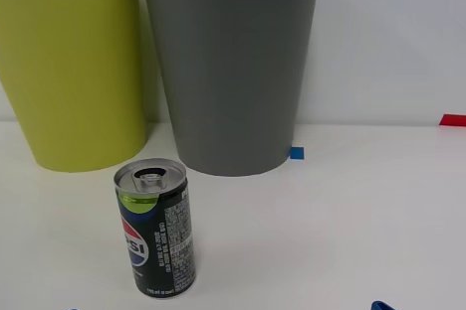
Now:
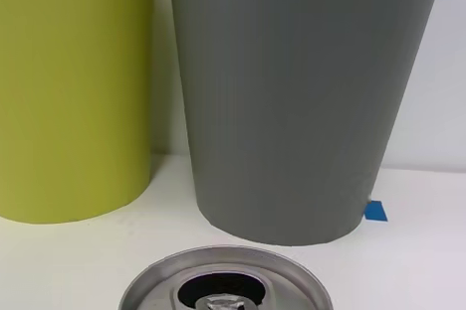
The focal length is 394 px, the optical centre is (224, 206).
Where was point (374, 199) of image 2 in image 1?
[298, 145]
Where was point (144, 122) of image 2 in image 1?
[139, 101]
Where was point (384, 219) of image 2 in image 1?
[303, 158]
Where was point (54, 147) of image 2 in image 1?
[83, 121]
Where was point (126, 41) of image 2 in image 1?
[124, 50]
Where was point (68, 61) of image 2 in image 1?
[89, 66]
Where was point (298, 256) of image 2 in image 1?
[240, 183]
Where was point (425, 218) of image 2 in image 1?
[331, 156]
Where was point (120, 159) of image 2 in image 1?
[125, 127]
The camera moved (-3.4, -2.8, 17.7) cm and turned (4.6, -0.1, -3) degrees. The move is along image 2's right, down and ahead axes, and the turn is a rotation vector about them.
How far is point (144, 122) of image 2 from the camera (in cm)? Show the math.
Match in image 1: (139, 101)
Lens distortion: small
With the camera's turn undone = (139, 101) rotated by (-4.6, 0.1, 3) degrees = (146, 130)
Shift in y = 130 − 122 = 8 px, too small to triangulate
Depth by eye ≈ 35.1 cm
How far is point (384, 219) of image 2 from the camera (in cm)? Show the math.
Match in image 1: (303, 158)
Lens distortion: small
With the camera's turn undone = (303, 158) rotated by (-4.6, 0.1, 3) degrees = (305, 194)
Shift in x = 305 − 384 = -79 px
Pixels from centre = 305 − 224 = 81 px
Depth = (focal length × move right − pixels from centre × move ahead) ÷ shift = (394 × (-3.4) − 81 × 17.7) ÷ (-79) = (-1339.6 − 1433.7) ÷ (-79) = -2773.3 ÷ (-79) = 35.1 cm
